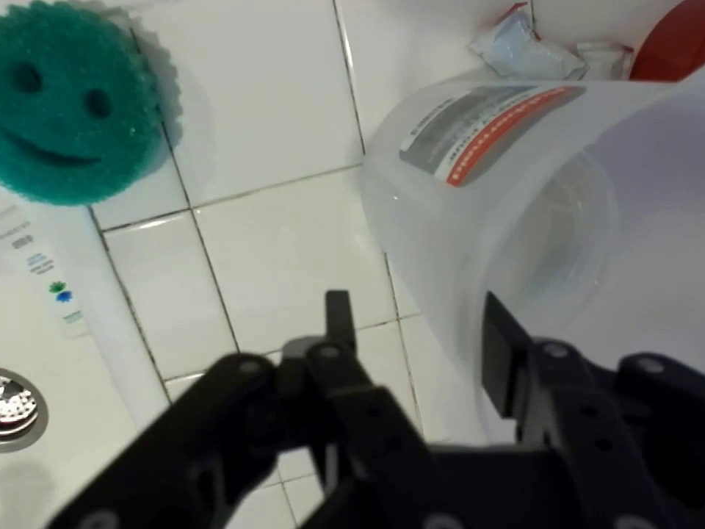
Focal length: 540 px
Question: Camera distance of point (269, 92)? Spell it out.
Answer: Thirty-one centimetres

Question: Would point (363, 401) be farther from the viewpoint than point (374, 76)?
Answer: No

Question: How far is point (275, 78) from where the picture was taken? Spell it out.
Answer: Thirty centimetres

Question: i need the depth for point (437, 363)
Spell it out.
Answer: Thirty-nine centimetres

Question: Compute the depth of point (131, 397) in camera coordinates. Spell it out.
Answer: Thirty-six centimetres

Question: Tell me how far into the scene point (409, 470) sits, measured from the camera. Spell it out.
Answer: Eight centimetres

